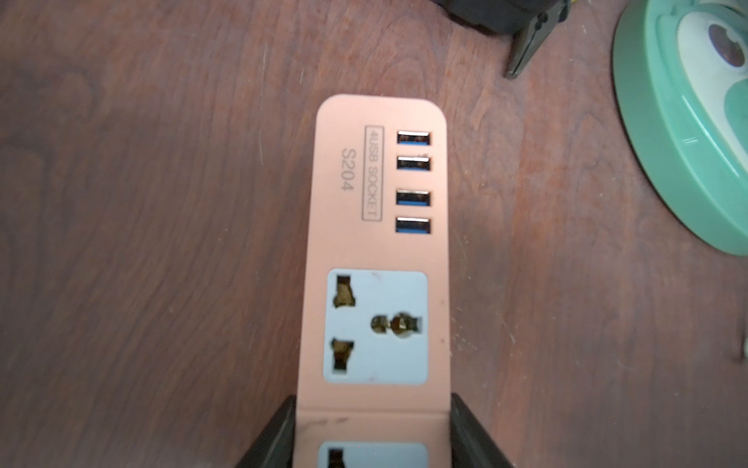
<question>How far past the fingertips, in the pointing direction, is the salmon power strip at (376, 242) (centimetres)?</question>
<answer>0.8 cm</answer>
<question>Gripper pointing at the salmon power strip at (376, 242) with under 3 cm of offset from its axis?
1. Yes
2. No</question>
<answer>2</answer>
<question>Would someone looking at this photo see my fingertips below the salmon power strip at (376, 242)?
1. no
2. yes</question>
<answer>2</answer>
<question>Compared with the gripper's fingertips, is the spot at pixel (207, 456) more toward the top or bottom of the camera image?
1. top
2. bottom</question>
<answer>2</answer>
